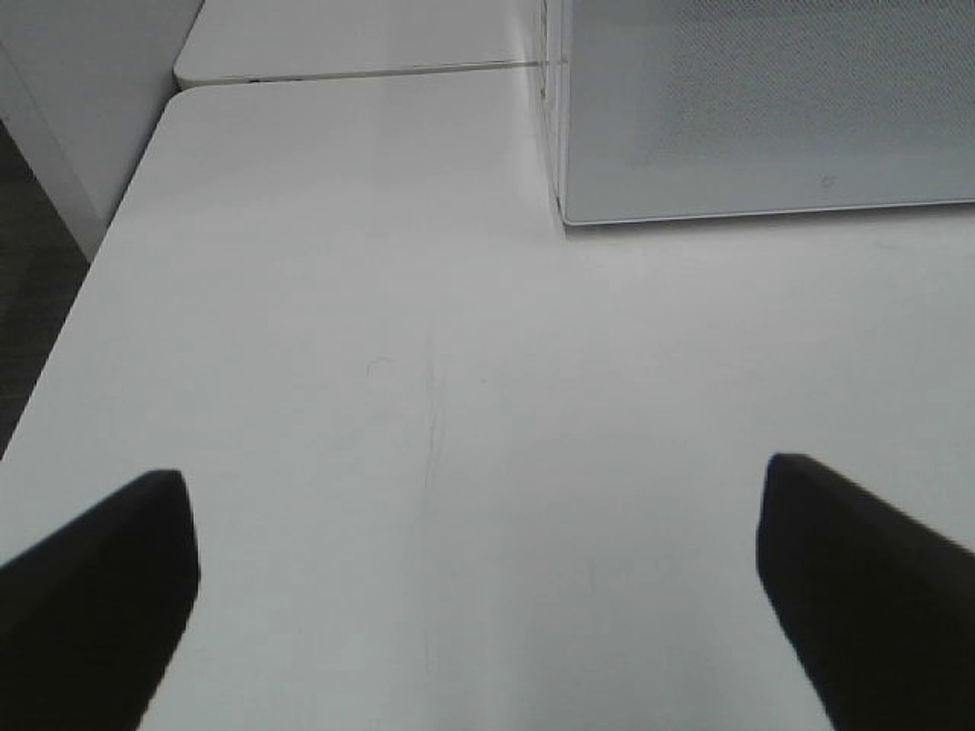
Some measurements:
Input: the microwave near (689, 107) less than 30 inches from the end effector fingertips
Output: yes
